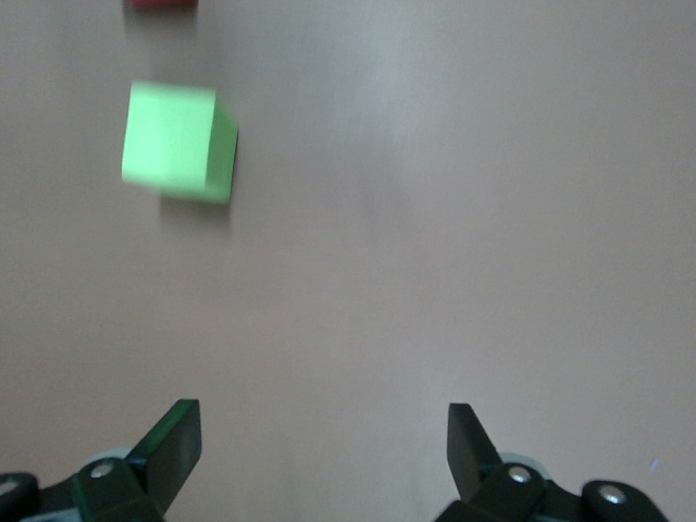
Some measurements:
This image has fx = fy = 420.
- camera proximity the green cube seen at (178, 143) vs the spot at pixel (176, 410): the spot at pixel (176, 410)
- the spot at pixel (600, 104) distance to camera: 32.7 cm
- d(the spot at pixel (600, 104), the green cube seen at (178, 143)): 31.8 cm
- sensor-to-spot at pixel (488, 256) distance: 33.4 cm
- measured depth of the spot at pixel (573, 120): 32.9 cm
